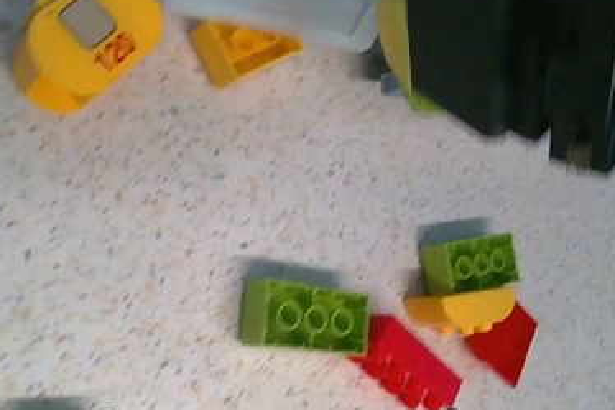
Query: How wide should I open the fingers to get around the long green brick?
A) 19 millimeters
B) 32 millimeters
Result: B) 32 millimeters
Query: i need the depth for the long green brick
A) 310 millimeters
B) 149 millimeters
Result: A) 310 millimeters
